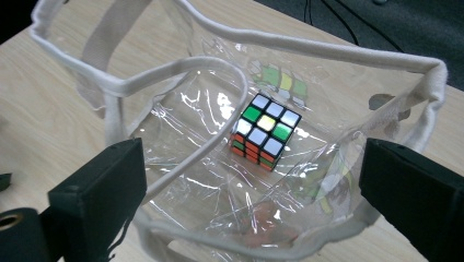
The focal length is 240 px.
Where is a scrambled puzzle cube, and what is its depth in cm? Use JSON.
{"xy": [266, 123], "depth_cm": 25.0}
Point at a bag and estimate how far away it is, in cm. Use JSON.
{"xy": [129, 66], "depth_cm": 35.9}
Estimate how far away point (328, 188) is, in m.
0.268
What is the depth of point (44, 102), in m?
0.333
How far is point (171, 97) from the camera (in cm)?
32.9
